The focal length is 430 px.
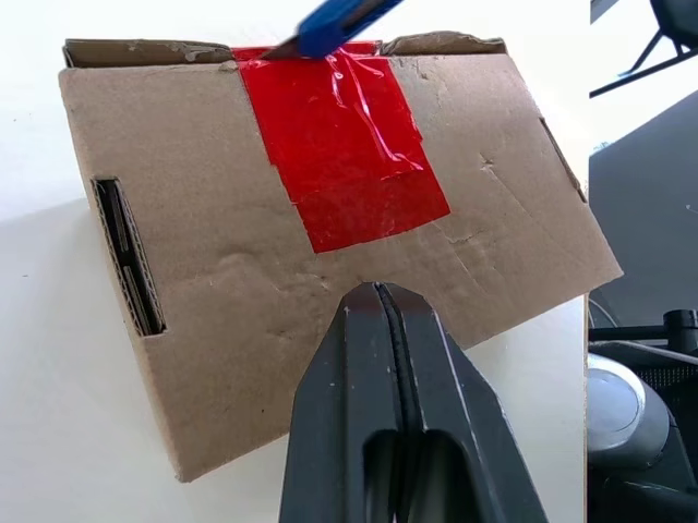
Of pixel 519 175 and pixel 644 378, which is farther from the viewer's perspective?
pixel 644 378

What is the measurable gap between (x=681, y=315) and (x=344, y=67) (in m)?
0.402

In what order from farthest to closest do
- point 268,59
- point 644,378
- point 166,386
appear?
point 644,378 > point 268,59 > point 166,386

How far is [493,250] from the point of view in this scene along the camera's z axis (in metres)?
0.130

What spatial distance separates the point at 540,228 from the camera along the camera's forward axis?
139 mm

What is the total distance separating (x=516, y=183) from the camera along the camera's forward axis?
0.465 feet

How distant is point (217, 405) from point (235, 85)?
8.1 centimetres

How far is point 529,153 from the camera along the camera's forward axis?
5.85 inches

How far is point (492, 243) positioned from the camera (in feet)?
0.427

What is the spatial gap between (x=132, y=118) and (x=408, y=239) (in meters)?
0.076

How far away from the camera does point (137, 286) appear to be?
0.090 meters

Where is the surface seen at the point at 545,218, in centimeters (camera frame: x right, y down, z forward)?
(6.5, -1.4, 14.1)

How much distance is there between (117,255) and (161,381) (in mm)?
29

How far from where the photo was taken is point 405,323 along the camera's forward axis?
73 millimetres

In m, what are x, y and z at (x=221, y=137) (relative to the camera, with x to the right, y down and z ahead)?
(-0.032, -0.031, 0.107)

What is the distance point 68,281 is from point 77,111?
0.061 meters

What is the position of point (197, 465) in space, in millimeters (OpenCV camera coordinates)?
(-30, 40, 84)

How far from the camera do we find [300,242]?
106mm

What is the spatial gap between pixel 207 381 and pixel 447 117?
0.108 m

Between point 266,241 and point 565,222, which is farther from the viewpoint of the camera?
point 565,222

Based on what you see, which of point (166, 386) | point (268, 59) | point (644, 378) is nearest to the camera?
point (166, 386)

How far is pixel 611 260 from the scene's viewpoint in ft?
0.479

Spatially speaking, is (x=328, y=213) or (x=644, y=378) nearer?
(x=328, y=213)
